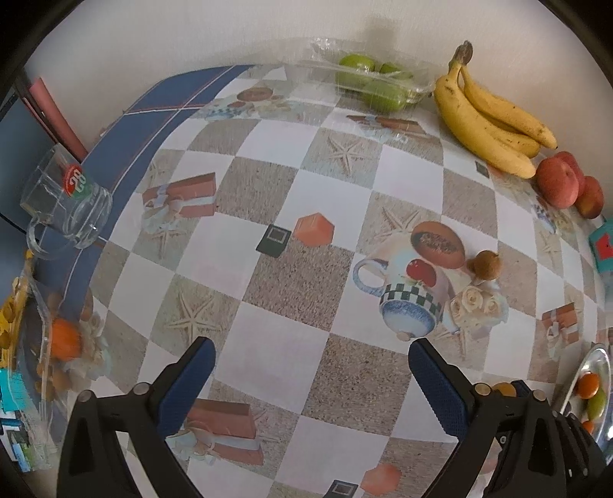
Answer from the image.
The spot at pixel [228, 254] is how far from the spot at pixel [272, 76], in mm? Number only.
306

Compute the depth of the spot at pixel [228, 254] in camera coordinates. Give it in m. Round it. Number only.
0.18

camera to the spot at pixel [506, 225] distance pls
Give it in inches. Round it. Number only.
7

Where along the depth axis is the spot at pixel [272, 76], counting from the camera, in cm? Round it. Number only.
27

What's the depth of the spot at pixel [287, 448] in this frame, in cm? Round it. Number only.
13

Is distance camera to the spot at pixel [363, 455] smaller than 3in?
No

